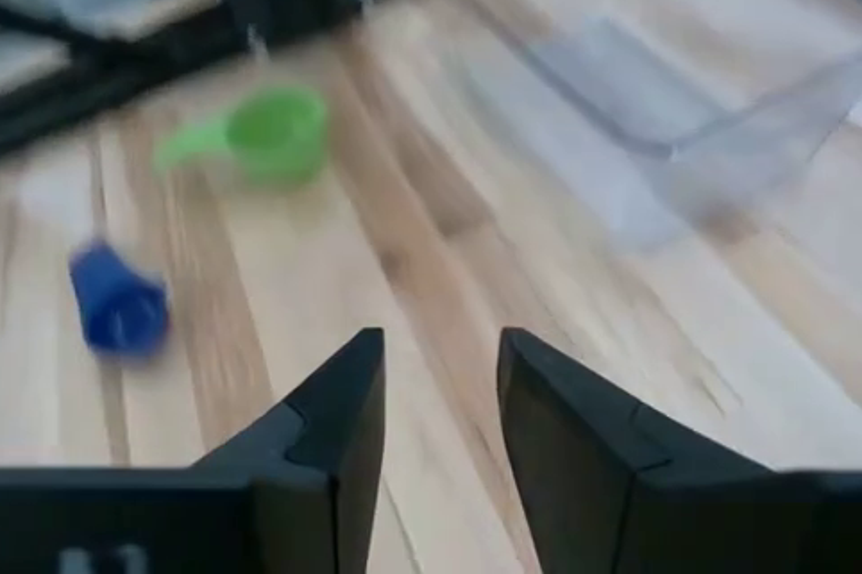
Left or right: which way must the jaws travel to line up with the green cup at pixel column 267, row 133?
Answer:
left
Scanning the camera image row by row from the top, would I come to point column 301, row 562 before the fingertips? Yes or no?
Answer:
no
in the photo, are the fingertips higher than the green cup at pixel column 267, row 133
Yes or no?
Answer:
no
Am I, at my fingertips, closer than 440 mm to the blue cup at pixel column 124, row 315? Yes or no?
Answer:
yes
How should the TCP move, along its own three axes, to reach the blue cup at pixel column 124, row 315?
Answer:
183 mm to the left / 110 mm down / 237 mm forward
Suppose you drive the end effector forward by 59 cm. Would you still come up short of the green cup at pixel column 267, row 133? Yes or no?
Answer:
no
